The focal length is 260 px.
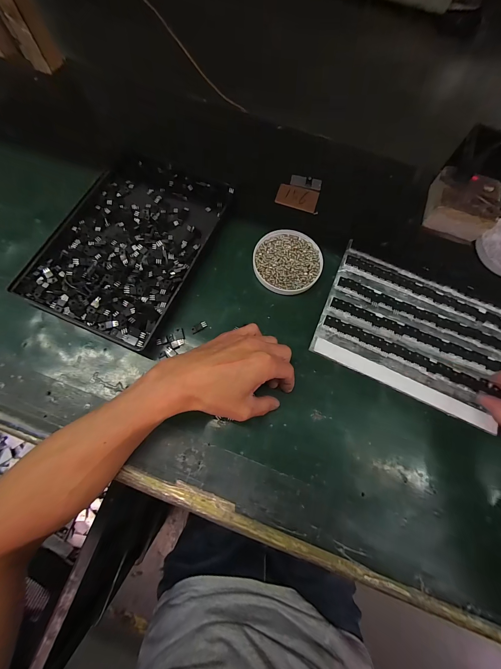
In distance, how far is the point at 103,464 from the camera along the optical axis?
24.9 cm

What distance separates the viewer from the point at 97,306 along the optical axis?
1.102ft

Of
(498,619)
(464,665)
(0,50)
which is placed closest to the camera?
(498,619)

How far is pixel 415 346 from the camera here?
346mm

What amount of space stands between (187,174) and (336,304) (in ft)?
1.033

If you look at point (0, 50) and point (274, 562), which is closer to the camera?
point (274, 562)

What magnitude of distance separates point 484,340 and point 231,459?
366 mm

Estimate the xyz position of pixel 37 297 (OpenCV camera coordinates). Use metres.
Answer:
(-0.273, -0.047, 0.336)

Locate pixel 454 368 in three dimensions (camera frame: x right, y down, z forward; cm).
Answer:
(26.5, 4.4, 34.0)

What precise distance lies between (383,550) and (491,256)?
1.410 ft

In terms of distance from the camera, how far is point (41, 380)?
0.320 meters

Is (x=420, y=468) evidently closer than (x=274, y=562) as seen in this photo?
Yes

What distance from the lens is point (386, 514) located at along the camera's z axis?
29.2 centimetres

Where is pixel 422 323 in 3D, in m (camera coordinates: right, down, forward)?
(0.233, -0.015, 0.355)

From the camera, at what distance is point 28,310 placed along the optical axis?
34.9cm

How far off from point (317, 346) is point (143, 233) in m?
0.293

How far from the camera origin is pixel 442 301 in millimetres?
364

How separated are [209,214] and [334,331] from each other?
0.261 m

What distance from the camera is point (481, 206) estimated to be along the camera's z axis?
0.385 metres

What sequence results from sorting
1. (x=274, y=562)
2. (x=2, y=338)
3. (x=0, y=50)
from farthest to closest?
(x=0, y=50) → (x=274, y=562) → (x=2, y=338)

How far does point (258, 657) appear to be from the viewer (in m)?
0.306

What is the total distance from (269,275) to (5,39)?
67.0 cm

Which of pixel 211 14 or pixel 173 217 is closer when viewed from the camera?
pixel 173 217
